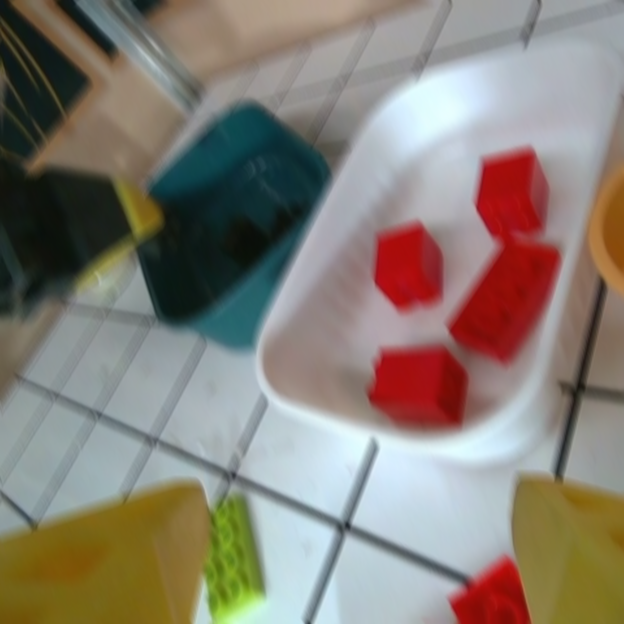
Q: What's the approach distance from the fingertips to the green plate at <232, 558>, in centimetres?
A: 13.3 cm
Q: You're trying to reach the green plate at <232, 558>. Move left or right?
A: left
